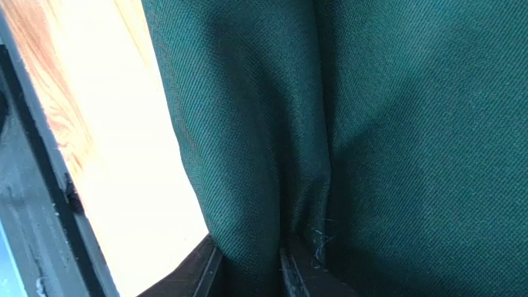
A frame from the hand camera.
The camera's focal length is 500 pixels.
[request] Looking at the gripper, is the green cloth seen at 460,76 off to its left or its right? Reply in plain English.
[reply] The green cloth seen at 460,76 is positioned to the gripper's right.
